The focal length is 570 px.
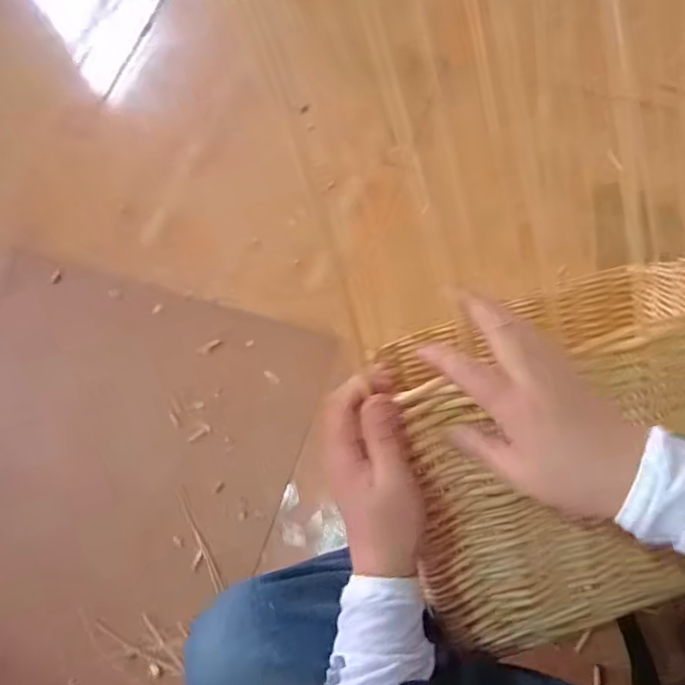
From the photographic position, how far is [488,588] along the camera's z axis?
17.55 inches

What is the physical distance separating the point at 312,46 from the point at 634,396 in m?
1.205

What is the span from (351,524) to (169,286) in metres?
0.844

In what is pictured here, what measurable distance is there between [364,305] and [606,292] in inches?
17.07

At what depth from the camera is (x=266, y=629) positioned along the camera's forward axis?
395 millimetres

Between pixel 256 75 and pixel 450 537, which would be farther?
pixel 256 75

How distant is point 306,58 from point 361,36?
0.128m

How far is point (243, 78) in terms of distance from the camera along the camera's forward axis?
136.5 centimetres

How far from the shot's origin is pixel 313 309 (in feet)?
3.320

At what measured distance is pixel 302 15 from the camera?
4.391 ft

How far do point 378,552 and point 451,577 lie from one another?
0.110 meters

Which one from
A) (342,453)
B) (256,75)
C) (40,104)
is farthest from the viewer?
(40,104)

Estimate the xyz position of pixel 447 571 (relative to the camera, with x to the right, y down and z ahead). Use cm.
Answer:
(8.4, 18.3, 42.8)

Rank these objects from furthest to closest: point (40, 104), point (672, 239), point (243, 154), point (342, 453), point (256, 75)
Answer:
point (40, 104)
point (256, 75)
point (243, 154)
point (672, 239)
point (342, 453)

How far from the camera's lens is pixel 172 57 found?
140.8 cm

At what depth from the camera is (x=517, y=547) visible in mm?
431

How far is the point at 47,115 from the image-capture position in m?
1.546

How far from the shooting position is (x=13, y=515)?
4.683ft

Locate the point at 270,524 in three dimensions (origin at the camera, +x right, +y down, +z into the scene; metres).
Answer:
(-0.104, 0.282, 0.878)

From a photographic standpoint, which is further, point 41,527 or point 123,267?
point 41,527

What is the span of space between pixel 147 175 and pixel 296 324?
48.4 cm

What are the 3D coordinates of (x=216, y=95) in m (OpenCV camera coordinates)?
(-0.259, -0.531, 1.351)

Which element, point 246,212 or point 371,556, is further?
point 246,212
